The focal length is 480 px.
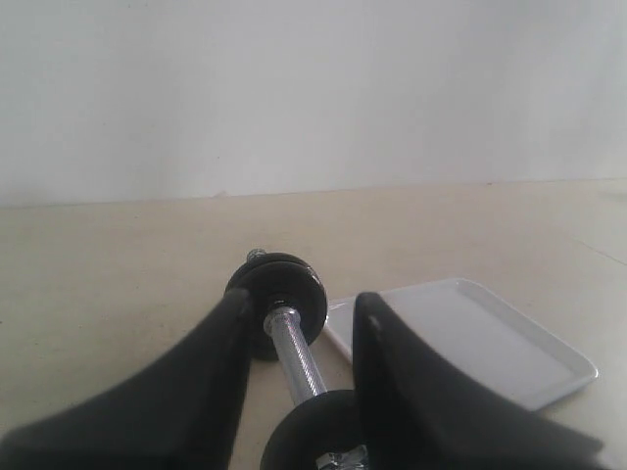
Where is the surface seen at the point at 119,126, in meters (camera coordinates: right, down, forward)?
(-0.260, -0.117, 0.657)

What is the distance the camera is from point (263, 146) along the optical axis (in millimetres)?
780

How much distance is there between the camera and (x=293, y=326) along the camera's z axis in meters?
0.40

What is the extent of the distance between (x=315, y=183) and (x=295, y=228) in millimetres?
175

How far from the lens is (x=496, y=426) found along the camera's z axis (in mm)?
67

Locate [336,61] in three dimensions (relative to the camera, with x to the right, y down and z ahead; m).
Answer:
(0.040, -0.245, 0.777)

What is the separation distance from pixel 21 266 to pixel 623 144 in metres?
1.44

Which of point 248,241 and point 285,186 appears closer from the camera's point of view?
point 248,241

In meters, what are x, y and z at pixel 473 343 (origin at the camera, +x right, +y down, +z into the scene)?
(0.174, 0.139, 0.519)

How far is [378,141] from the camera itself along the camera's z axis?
89.6 cm

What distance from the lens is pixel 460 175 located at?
1056mm

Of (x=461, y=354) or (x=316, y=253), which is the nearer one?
(x=461, y=354)

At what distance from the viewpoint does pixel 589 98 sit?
116.3cm

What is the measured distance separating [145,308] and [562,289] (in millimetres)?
550

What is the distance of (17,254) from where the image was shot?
533 millimetres

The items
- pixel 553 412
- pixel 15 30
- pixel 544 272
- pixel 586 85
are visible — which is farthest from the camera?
pixel 586 85

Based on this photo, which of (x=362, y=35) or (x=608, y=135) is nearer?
(x=362, y=35)

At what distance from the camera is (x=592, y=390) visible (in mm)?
481

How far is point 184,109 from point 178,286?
285 millimetres

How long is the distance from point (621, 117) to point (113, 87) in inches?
49.14

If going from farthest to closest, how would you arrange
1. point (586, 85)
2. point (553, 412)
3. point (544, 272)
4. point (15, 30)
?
point (586, 85) > point (544, 272) > point (15, 30) > point (553, 412)

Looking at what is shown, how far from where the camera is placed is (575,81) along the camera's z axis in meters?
1.10

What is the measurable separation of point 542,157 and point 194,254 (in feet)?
3.04
